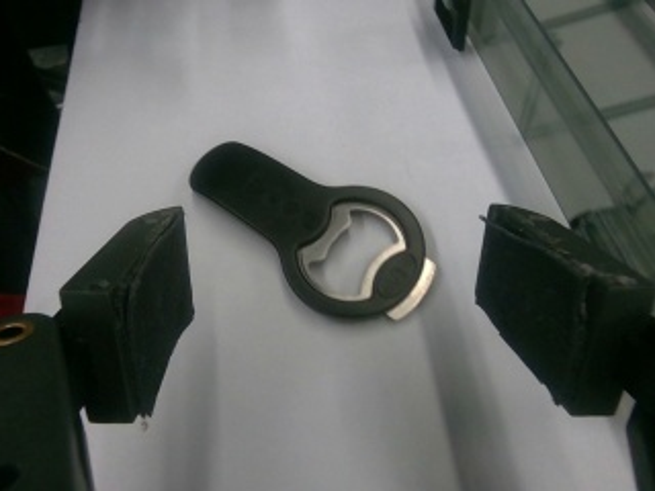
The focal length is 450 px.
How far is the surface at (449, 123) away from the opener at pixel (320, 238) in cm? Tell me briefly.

The estimated distance from the opener at pixel (320, 238) to the surface at (449, 123) is 6.7 cm.

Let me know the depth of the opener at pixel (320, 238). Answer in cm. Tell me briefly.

Seen from the camera, the opener at pixel (320, 238) lies at a depth of 14.7 cm.

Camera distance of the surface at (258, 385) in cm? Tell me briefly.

From the viewpoint of this photo, the surface at (258, 385) is 13.6 cm away.

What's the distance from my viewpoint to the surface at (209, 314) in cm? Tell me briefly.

In camera coordinates, the surface at (209, 314) has a depth of 15.0 cm.

